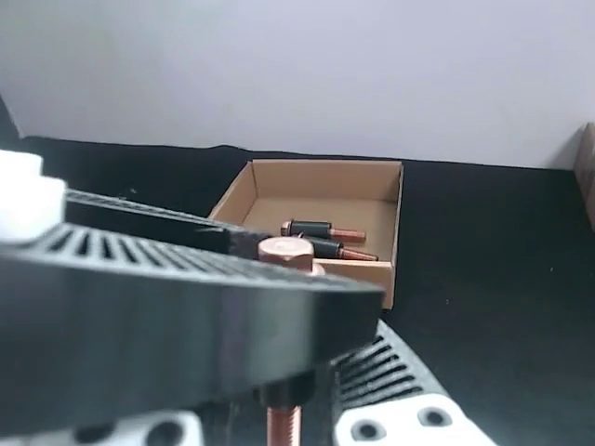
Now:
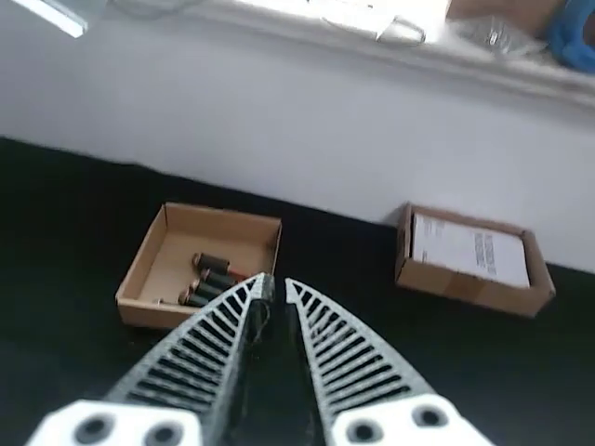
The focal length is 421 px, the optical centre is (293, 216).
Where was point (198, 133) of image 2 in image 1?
[288, 90]
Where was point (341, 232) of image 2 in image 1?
[491, 182]
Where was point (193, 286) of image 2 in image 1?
hidden
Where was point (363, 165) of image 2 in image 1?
[511, 87]
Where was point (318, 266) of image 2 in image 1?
[464, 221]
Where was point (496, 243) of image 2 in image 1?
out of view
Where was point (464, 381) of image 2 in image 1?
out of view
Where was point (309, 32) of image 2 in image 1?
out of view
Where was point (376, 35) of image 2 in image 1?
out of view
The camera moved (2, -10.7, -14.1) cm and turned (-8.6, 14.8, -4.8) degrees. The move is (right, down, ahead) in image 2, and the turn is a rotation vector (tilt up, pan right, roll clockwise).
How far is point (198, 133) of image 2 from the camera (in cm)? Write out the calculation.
Same point in image 1: (288, 90)
Lens distortion: small
Without the rotation = (288, 90) rotated by (8.6, -14.8, 4.8) degrees = (187, 6)
Disparity in y = 6 - 133 = -127 px
Pixels from centre = 6 - 216 = -210 px
Depth = (focal length · move down - pixels from centre · move ahead) / disparity = (421 · (-10.7) - (-210) · (-14.1)) / (-127) = (-4504.7 - 2961) / (-127) = -7465.7 / (-127) = 58.8 cm
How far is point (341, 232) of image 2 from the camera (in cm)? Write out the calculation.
Same point in image 1: (491, 182)
Lens distortion: small
Without the rotation = (491, 182) rotated by (8.6, -14.8, 4.8) degrees = (377, 134)
Disparity in y = 134 - 232 = -98 px
Pixels from centre = 134 - 216 = -82 px
Depth = (focal length · move down - pixels from centre · move ahead) / disparity = (421 · (-10.7) - (-82) · (-14.1)) / (-98) = (-4504.7 - 1156.2) / (-98) = -5660.9 / (-98) = 57.8 cm
